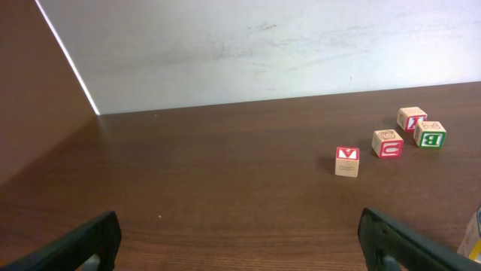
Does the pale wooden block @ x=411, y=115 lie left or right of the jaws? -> right
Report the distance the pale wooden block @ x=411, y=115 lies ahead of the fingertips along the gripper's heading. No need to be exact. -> 31 centimetres
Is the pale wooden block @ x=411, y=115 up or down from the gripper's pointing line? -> down
